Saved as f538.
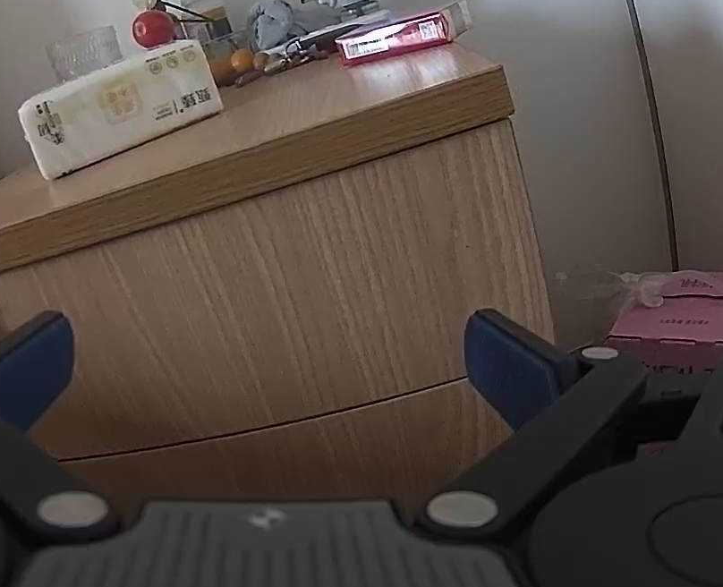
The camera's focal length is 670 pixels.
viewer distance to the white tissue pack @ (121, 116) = 16.1 inches
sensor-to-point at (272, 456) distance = 16.0 inches
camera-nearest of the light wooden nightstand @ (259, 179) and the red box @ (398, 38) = the light wooden nightstand
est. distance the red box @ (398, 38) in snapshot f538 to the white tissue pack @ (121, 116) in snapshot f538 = 7.6 inches
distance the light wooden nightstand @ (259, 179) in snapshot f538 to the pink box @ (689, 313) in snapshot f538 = 19.6 inches
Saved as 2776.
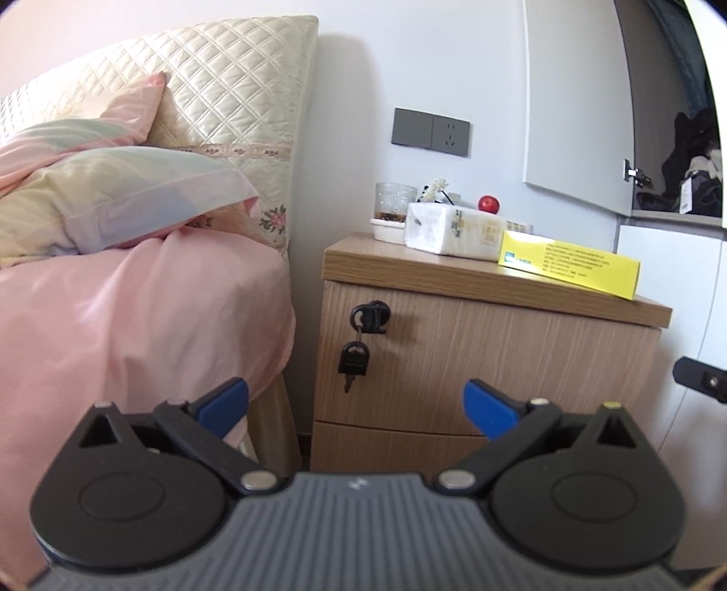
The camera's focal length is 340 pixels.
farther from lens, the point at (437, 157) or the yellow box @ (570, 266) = the point at (437, 157)
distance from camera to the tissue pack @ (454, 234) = 13.8 inches
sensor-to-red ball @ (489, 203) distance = 16.5 inches
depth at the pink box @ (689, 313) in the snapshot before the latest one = 24.6 inches
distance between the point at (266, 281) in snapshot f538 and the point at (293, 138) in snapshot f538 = 3.2 inches
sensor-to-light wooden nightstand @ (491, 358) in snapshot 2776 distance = 11.6 inches
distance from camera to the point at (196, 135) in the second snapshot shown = 20.2 inches
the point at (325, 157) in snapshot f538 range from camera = 12.4 inches
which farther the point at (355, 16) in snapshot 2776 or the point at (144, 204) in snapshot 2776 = the point at (355, 16) in snapshot 2776
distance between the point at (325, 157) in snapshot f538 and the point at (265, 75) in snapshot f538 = 10.9 inches
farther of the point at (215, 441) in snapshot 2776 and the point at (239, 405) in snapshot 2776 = the point at (239, 405) in snapshot 2776
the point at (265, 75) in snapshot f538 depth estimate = 21.8 inches
